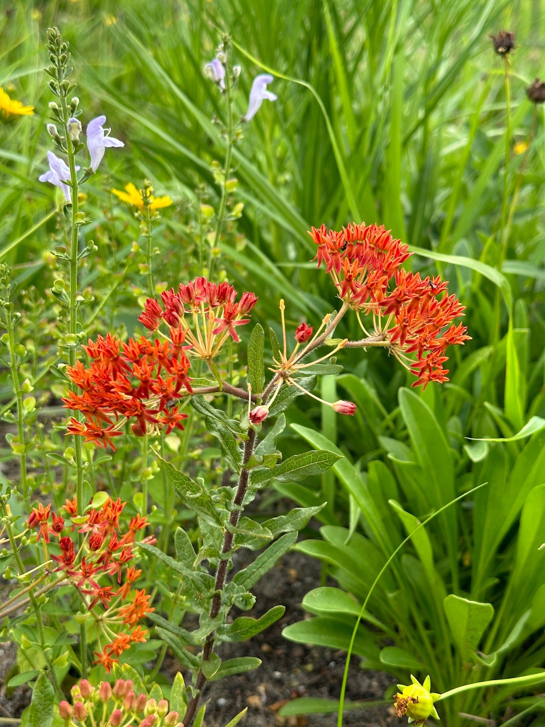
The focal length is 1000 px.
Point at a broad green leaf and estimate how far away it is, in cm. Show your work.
Location: (332, 636)
Endpoints: (286, 626), (378, 647)
Apparent span = √((378 - 286)² + (647 - 626)²) = 94 px
Real span ≈ 5.7 cm
Depth = focal length × real span / apparent span = 1000 × 5.7 / 94 = 60.6 cm
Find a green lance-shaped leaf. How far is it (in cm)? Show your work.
Location: (298, 467)
Endpoints: (251, 480), (341, 455)
Apparent span = √((341 - 251)² + (480 - 455)²) = 93 px
Real span ≈ 4.4 cm
Depth = focal length × real span / apparent span = 1000 × 4.4 / 93 = 47.3 cm
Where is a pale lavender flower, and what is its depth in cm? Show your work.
Location: (99, 140)
Endpoints: (95, 171), (101, 116)
Apparent span = √((101 - 95)² + (171 - 116)²) = 55 px
Real span ≈ 3.0 cm
Depth = focal length × real span / apparent span = 1000 × 3.0 / 55 = 54.5 cm
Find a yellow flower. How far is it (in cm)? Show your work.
Location: (138, 200)
Endpoints: (112, 190), (170, 204)
Apparent span = √((170 - 112)² + (204 - 190)²) = 60 px
Real span ≈ 3.9 cm
Depth = focal length × real span / apparent span = 1000 × 3.9 / 60 = 65.0 cm
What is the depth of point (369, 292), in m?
0.471
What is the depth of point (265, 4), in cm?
87.2
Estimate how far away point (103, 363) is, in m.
0.433
